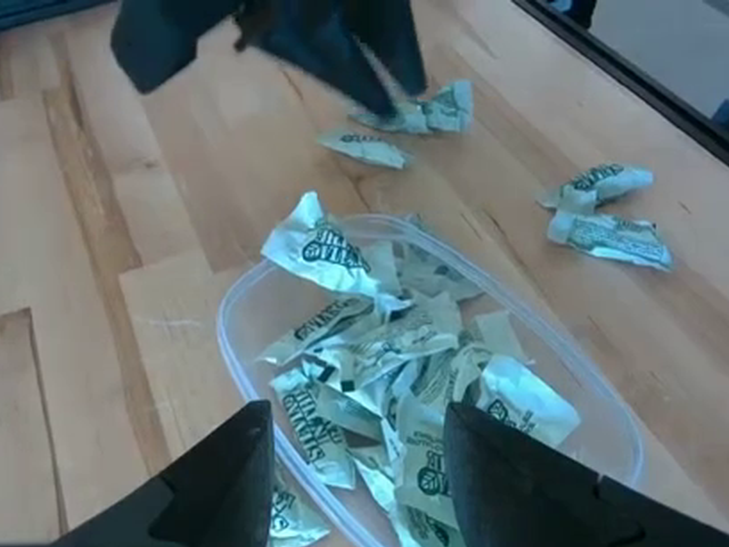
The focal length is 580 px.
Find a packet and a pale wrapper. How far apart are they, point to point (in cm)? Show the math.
Packet: at (360, 145), depth: about 31.2 cm
Pale wrapper: at (617, 239), depth: about 26.7 cm
Offset across the image: about 12.9 cm
Depth offset = 31.2 - 26.7 = 4.5 cm
Distance = sqrt(offset across the image^2 + depth offset^2) = sqrt(12.9^2 + 4.5^2) = 13.7 cm
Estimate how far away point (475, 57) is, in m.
0.374
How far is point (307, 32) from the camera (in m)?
0.241
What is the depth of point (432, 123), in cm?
32.7
